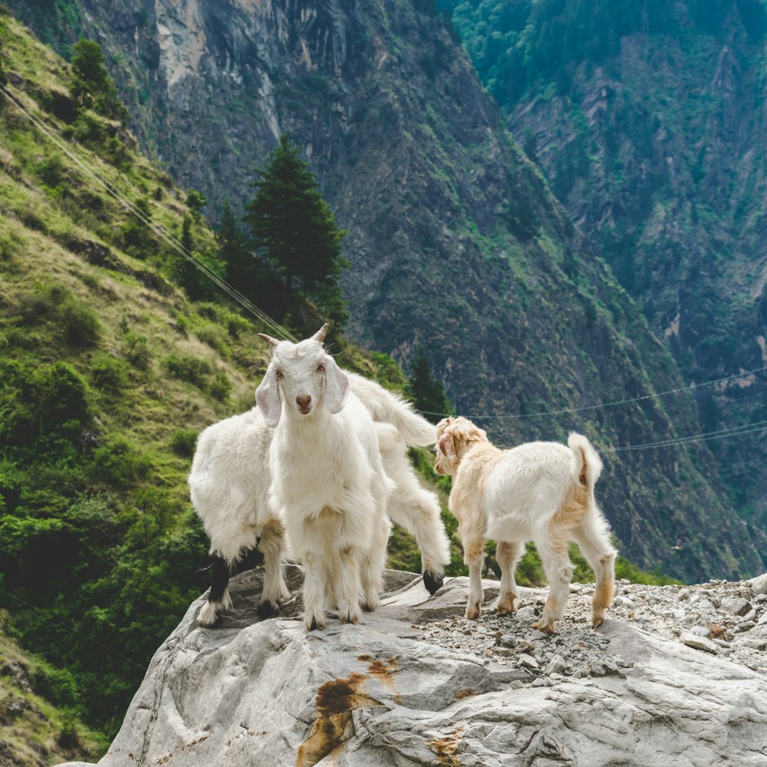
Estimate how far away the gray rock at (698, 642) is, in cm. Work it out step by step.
Edges: (679, 636), (716, 649)
Actual span ≈ 35.7 cm
Span in the image = √((716 - 679)² + (649 - 636)²) = 39 px
Focal length ≈ 880 px
Depth = focal length · actual span / span in the image = 880 · 35.7 / 39 = 805.5 cm
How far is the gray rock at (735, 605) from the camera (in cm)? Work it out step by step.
Edges: (719, 604), (751, 607)
Actual span ≈ 33.3 cm
Span in the image = √((751 - 719)² + (607 - 604)²) = 32 px
Depth = focal length · actual span / span in the image = 880 · 33.3 / 32 = 915.7 cm
